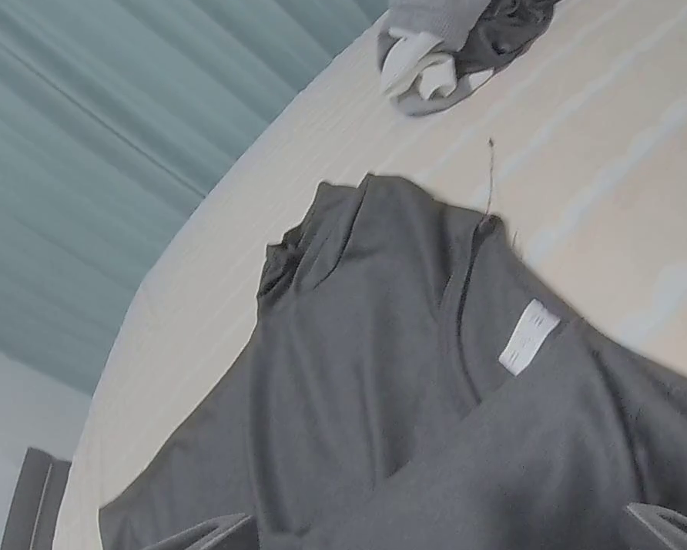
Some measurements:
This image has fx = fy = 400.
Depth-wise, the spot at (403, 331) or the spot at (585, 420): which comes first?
spot at (585, 420)
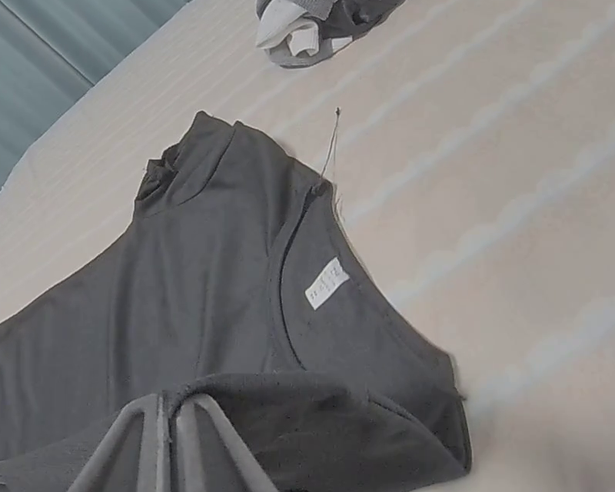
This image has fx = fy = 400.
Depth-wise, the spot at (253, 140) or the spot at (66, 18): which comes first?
spot at (253, 140)
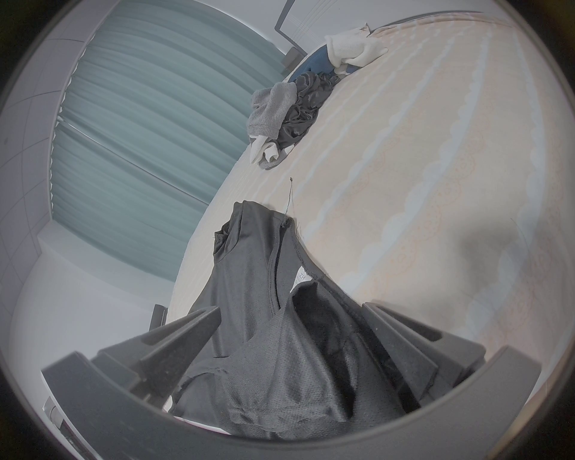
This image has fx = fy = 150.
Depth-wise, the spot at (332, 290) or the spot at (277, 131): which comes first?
spot at (332, 290)
